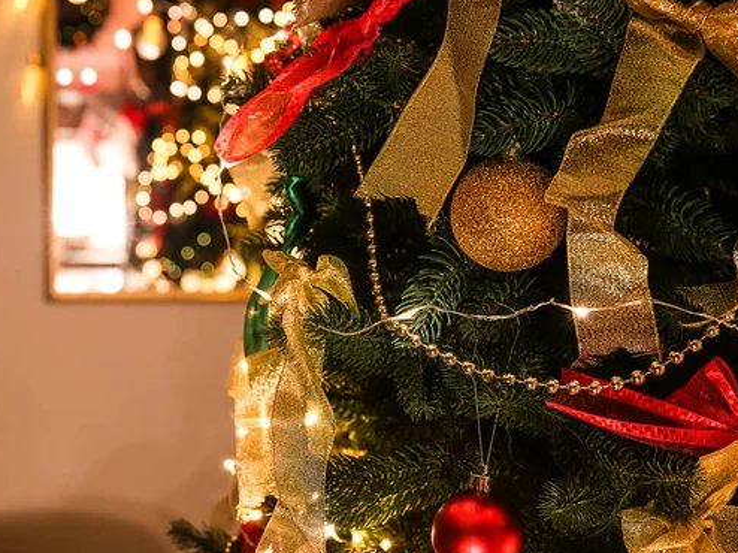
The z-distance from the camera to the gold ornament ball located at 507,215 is 80.3 centimeters.
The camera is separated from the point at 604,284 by 77.6 centimeters.
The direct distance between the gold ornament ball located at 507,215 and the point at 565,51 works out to 10.9 centimeters.
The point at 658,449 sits 81.9 centimeters from the camera.
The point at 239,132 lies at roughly 86.3 centimeters from the camera.
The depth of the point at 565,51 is 78.5 centimeters.
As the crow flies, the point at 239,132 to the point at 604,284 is 26.8 centimeters.
